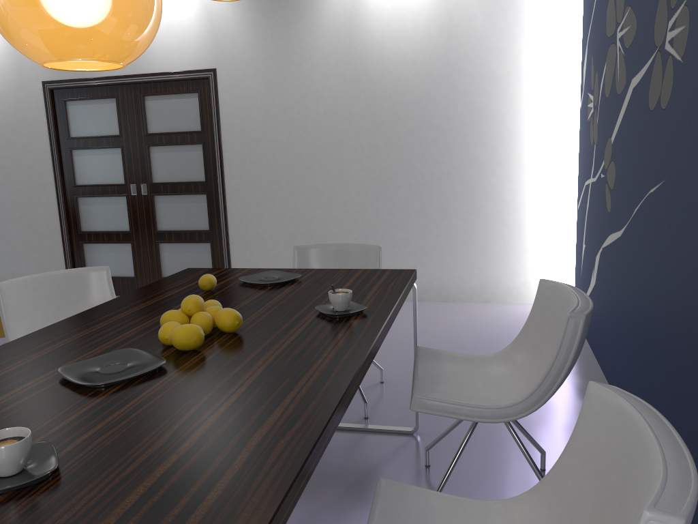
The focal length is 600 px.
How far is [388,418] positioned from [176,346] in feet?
5.23

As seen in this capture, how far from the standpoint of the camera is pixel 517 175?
192 inches

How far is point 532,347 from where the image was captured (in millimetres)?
2289

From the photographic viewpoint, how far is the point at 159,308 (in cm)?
220

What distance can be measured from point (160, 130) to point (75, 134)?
2.92 feet

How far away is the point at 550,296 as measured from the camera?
7.44 ft

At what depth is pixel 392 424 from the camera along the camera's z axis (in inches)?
116

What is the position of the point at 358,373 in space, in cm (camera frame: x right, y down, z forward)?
(2, 28, 151)

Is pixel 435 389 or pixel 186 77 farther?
pixel 186 77

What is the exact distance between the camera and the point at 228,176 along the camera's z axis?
17.8 feet

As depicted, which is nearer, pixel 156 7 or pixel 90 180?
pixel 156 7

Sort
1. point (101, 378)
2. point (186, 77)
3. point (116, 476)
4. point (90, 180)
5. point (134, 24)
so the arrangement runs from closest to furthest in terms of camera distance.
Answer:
point (116, 476)
point (134, 24)
point (101, 378)
point (186, 77)
point (90, 180)

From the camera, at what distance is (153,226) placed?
18.7ft

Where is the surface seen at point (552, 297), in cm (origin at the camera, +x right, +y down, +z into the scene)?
(76, 13, 225)

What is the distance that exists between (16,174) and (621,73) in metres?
5.45

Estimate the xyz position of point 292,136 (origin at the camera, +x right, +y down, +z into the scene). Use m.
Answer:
(-0.49, -1.09, 5.22)

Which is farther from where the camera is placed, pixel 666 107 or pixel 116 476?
pixel 666 107

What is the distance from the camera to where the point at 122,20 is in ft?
4.03

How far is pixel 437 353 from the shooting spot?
7.97 ft

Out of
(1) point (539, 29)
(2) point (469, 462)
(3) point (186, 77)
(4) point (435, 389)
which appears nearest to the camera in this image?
(4) point (435, 389)

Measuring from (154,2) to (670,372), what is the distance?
2.06 m

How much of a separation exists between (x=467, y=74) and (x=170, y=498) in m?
4.44

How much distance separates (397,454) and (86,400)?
1597 mm
